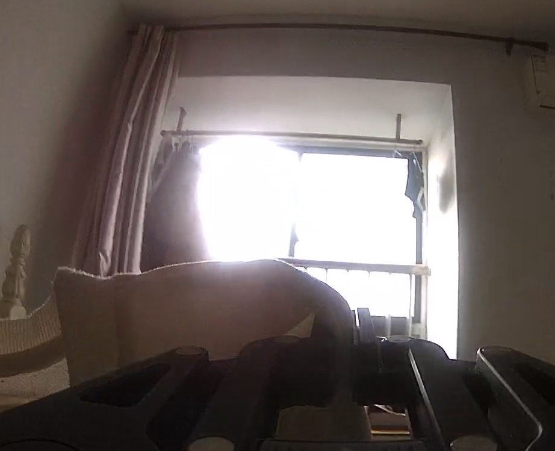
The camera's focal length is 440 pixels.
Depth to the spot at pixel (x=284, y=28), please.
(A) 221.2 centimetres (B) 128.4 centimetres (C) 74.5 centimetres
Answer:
A
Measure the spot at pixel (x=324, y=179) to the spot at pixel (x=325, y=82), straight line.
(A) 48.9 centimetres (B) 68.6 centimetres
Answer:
B
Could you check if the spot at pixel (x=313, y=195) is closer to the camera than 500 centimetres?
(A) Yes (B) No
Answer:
A
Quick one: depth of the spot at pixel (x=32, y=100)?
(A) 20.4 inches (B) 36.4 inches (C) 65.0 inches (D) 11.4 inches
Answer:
C
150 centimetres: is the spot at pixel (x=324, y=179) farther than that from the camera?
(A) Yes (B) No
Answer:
A
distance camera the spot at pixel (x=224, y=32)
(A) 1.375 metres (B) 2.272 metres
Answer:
B
